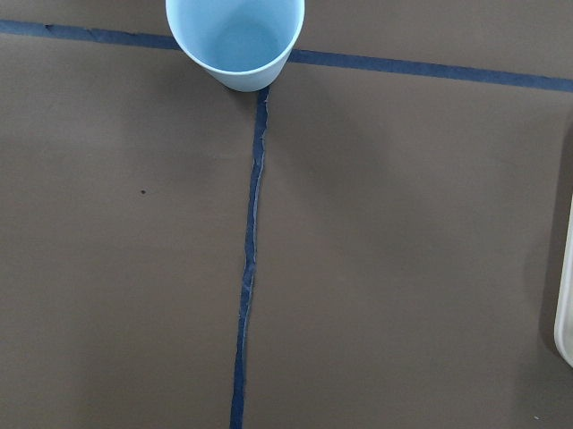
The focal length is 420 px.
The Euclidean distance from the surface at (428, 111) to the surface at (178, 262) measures two hundred twenty-three millimetres.
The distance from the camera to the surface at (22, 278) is three hundred fourteen millimetres.
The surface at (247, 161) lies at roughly three hundred sixteen millimetres from the camera.
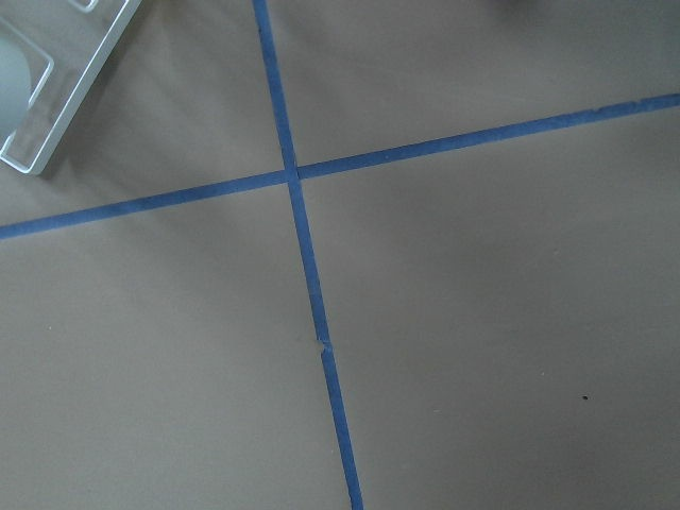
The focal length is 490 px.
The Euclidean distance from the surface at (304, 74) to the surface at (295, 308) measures one hundred seventy-six millimetres.
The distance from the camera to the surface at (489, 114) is three hundred sixty-nine millimetres.
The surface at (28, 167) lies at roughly three hundred seventy-four millimetres from the camera.
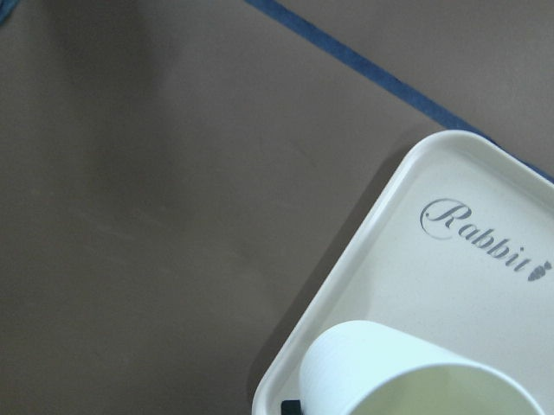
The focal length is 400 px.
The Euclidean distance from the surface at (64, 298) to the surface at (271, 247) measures one hundred twenty-three millimetres.
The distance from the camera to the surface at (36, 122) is two hundred thirty-one millimetres.
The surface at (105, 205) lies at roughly two hundred thirty-four millimetres from the camera.
